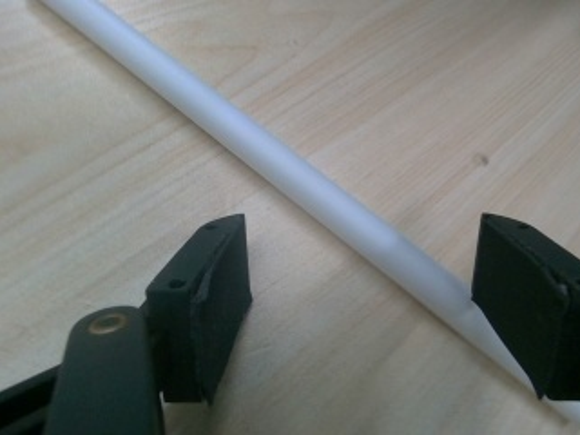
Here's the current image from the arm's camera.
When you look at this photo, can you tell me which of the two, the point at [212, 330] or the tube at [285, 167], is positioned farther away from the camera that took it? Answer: The tube at [285, 167]
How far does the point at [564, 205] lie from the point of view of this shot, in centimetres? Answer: 13.9 centimetres
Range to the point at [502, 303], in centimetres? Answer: 8.1 centimetres
